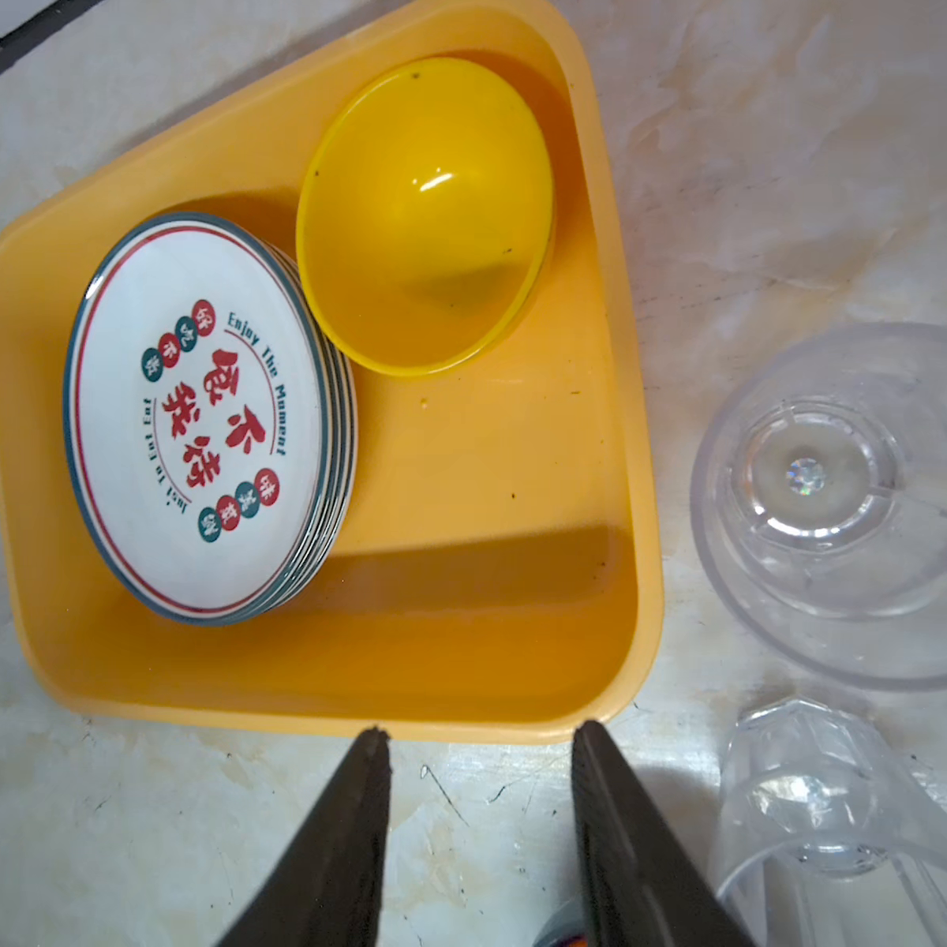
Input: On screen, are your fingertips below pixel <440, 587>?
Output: Yes.
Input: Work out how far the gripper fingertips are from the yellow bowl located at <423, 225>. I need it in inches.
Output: 8.5 inches in a straight line.
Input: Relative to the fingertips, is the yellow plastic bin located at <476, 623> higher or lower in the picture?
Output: The yellow plastic bin located at <476, 623> is higher in the picture.
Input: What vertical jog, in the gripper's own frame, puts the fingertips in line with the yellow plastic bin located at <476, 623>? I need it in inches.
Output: Move 4.0 inches down.
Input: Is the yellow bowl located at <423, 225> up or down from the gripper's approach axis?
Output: Shift up.
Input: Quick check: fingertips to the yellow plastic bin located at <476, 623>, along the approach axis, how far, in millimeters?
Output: Estimated 135 millimeters.
